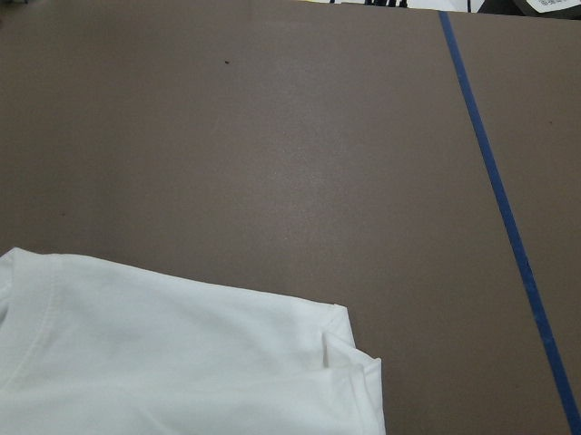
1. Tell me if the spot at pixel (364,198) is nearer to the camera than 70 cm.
yes
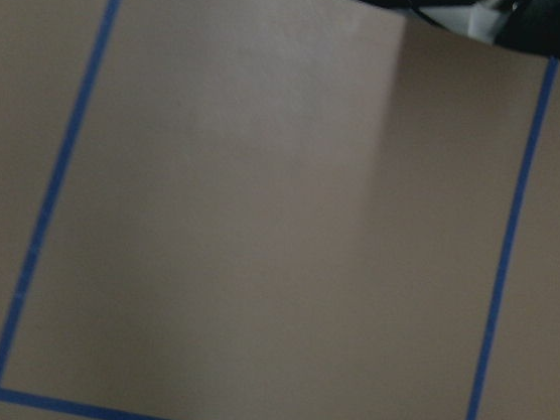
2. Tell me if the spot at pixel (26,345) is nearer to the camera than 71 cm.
yes
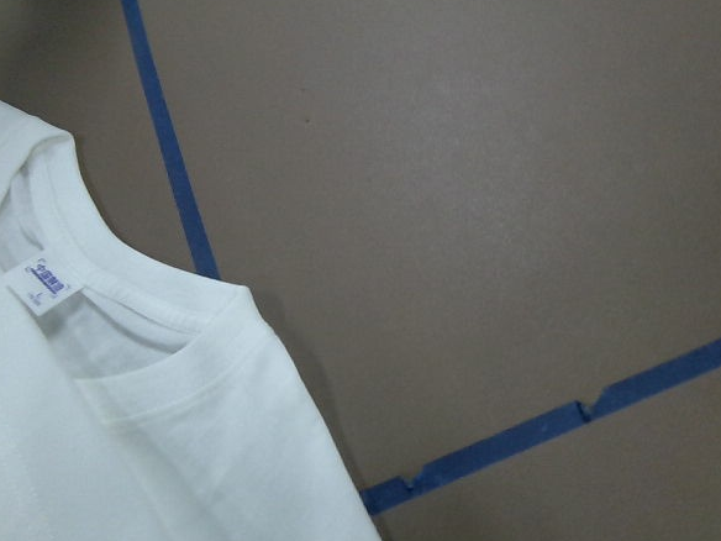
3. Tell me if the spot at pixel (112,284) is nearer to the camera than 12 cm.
no
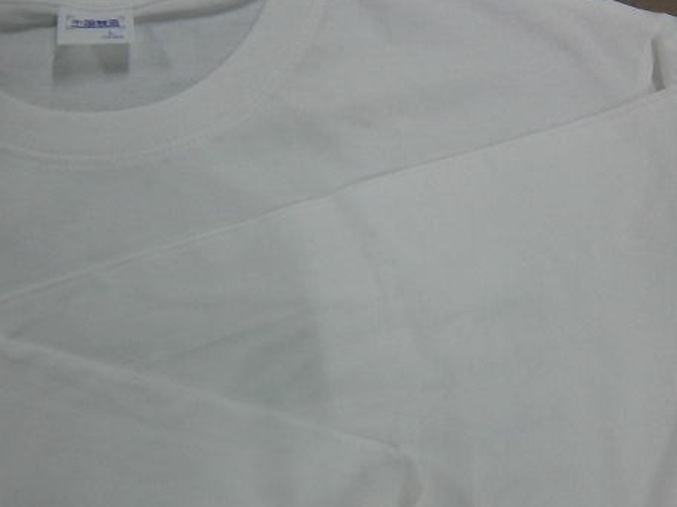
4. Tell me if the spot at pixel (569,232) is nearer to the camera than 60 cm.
yes
